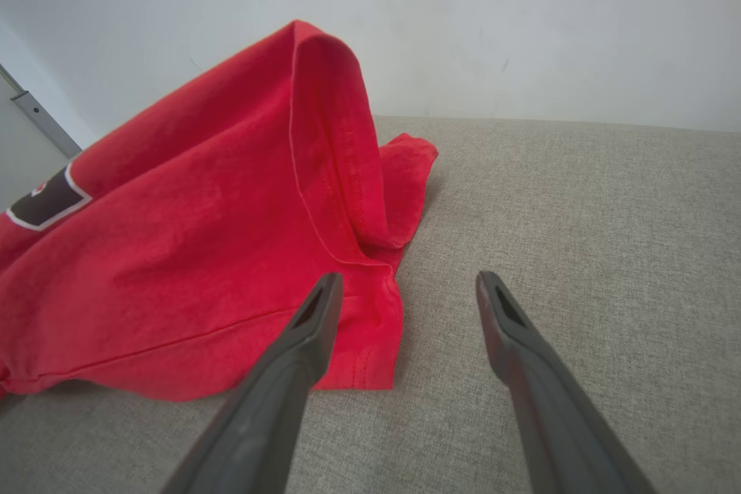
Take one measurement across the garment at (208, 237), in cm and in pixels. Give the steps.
True size ≈ 14.2 cm
Endpoints: (208, 71), (208, 394)
Size in pixels = 394 - 71 = 323 px
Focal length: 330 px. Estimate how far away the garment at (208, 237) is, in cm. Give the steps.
Distance from the camera = focal length * true size / size in pixels = 330 * 14.2 / 323 = 14.5 cm
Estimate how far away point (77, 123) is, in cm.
85.0
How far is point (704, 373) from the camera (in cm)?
13.5
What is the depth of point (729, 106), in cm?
34.3
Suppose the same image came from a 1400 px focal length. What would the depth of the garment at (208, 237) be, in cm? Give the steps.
Distance from the camera = focal length * true size / size in pixels = 1400 * 14.2 / 323 = 61.5 cm
